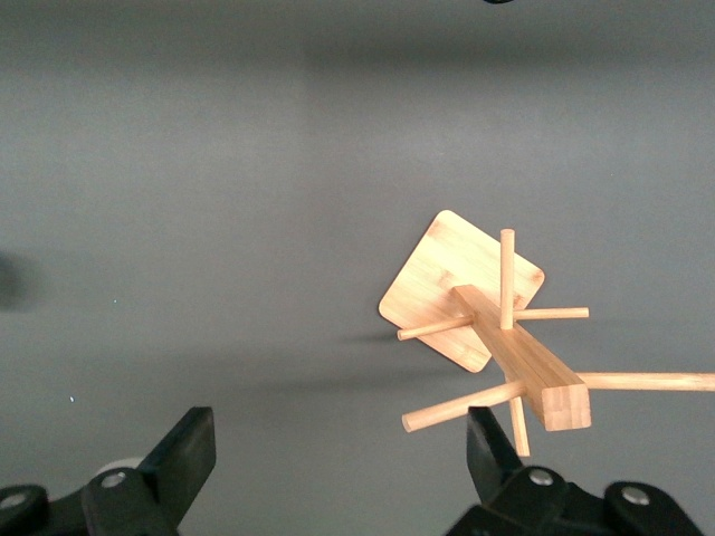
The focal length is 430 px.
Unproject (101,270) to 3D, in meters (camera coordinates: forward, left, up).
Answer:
(0.587, 0.355, -0.002)

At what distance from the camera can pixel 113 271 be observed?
58.6cm

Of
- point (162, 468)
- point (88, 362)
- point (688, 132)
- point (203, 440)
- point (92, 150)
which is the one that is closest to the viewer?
point (162, 468)

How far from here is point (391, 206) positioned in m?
0.55

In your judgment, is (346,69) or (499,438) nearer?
(499,438)

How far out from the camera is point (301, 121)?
0.55 metres

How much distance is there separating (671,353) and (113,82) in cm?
80.6

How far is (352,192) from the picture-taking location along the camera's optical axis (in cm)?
55.5

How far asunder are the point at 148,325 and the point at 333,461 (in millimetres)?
319

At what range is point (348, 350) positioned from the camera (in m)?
0.58

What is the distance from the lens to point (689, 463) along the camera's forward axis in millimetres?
572

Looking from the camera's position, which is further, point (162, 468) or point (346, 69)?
point (346, 69)

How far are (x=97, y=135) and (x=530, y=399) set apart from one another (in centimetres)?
60.0

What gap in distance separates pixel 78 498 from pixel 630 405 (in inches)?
25.25

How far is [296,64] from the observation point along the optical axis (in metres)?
0.54

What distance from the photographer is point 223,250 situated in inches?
22.58

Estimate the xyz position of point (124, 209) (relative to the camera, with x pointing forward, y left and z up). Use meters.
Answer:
(0.575, 0.316, 0.081)

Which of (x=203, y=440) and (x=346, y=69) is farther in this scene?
(x=346, y=69)

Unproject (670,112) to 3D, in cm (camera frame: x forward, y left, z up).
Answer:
(52.1, -37.7, 19.2)

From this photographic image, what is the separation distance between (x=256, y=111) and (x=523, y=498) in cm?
54.6

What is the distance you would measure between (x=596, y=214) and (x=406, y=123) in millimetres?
265

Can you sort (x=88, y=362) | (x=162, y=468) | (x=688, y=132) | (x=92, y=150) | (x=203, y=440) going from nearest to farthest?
(x=162, y=468), (x=203, y=440), (x=688, y=132), (x=92, y=150), (x=88, y=362)

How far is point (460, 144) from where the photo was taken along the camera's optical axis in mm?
540
